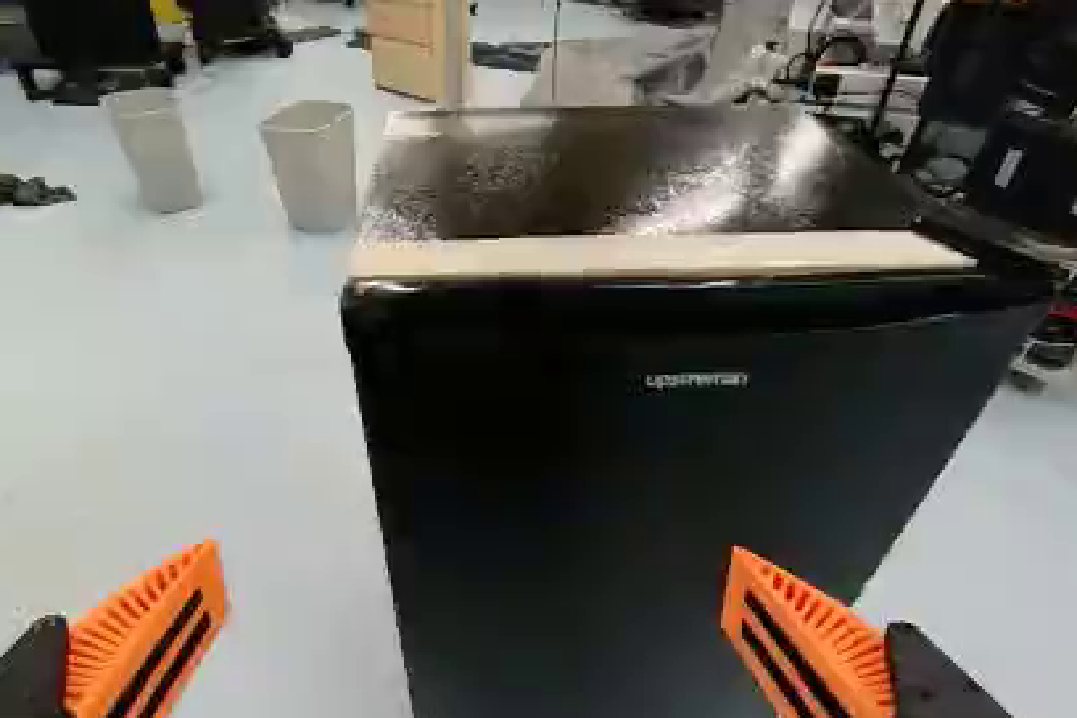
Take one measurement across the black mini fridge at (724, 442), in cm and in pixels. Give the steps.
Real size ≈ 45.9 cm
Edge pixels: (367, 450), (959, 438)
Size in pixels = √((959 - 367)² + (450 - 438)²) = 592 px
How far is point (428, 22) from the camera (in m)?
3.16
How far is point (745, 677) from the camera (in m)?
0.73
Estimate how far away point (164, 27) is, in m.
4.44
